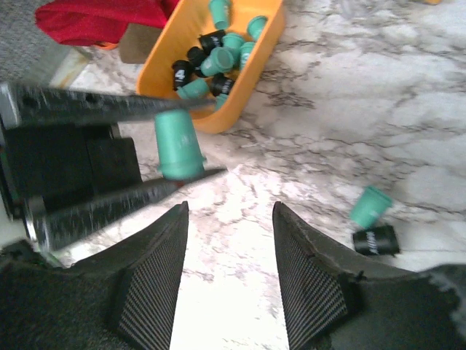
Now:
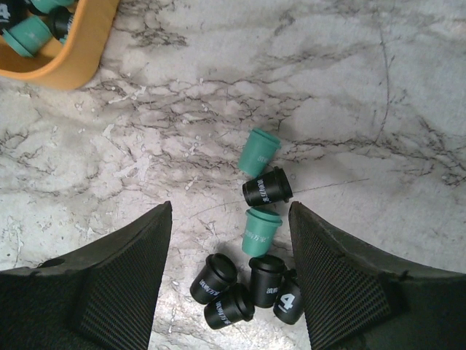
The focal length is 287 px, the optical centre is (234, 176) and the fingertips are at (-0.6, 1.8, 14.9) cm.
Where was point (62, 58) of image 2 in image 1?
[220, 113]
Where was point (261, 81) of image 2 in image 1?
[378, 145]
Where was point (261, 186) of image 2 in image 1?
[371, 238]
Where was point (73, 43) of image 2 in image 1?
[230, 102]
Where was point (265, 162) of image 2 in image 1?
[376, 217]
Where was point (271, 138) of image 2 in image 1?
[384, 196]
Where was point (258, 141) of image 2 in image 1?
[371, 197]
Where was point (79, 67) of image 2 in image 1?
[227, 118]
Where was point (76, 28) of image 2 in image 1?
[235, 92]
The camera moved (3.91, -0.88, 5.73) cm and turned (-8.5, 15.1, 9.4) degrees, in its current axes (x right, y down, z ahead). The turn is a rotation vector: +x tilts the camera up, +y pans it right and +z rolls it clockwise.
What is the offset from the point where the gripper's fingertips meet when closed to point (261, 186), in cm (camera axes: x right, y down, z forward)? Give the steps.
Match in image 1: (371, 238)
Lens distortion: small
With the camera's turn undone = (371, 238) rotated by (8.5, -15.1, -9.4) degrees = (290, 176)
Parallax in x = 290 - 261 = 29 px
Pixels from centre = 290 - 234 = 56 px
Depth = (focal length * move right - pixels from centre * move ahead) / parallax = (287 * 3.91 - 56 * 5.73) / 29 = (1122.17 - 320.88) / 29 = 801.29 / 29 = 27.6 cm
Right of the camera = (x - centre x) * depth / focal length = (261 - 234) * 27.6 / 287 = 2.6 cm
Down from the camera = (y - centre y) * depth / focal length = (186 - 176) * 27.6 / 287 = 1.0 cm
From the fingertips = (right, down, depth) - fingertips = (2.6, 1.0, 27.6) - (-0.6, 1.8, 14.9) = (3.2, -0.8, 12.7) cm
Between the fingers? no
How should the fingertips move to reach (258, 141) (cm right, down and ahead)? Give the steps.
Match in image 1: (371, 197)
Lens distortion: small, but the parallax is too slight for a reliable depth
Estimated depth ≈ 27.2 cm
Right of the camera = (x - centre x) * depth / focal length = (258 - 234) * 27.2 / 287 = 2.3 cm
Down from the camera = (y - centre y) * depth / focal length = (141 - 176) * 27.2 / 287 = -3.3 cm
From the fingertips = (right, down, depth) - fingertips = (2.3, -3.3, 27.2) - (-0.6, 1.8, 14.9) = (2.9, -5.1, 12.3) cm
Between the fingers? no
